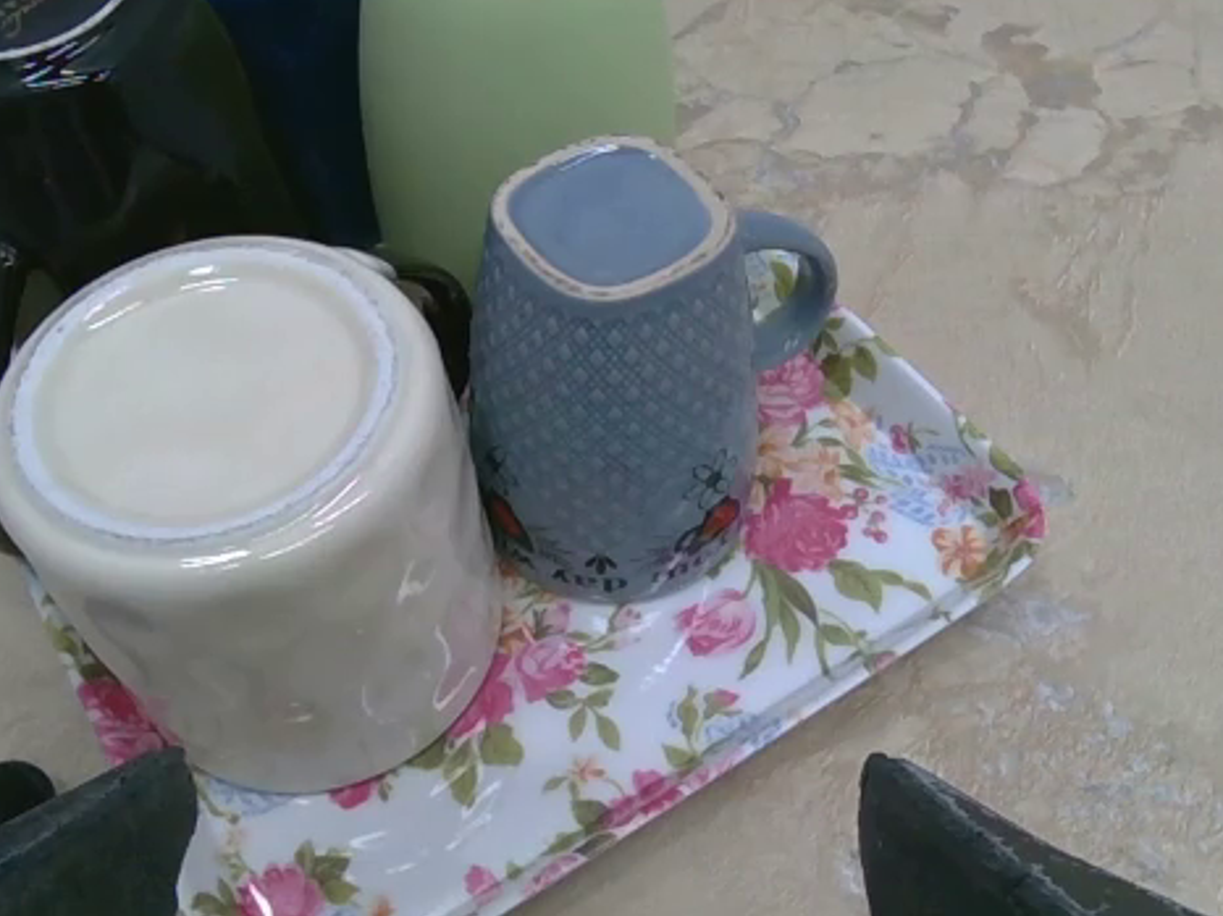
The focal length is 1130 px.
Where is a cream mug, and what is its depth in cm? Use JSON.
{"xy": [245, 513], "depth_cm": 18.1}
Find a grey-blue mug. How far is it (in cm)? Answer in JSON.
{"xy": [612, 381], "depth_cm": 21.6}
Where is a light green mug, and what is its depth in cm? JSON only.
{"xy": [507, 66], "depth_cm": 24.0}
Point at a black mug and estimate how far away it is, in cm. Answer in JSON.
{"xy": [72, 93], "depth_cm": 20.8}
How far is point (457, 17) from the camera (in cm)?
23.5
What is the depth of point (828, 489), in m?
0.286
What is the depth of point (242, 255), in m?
0.208
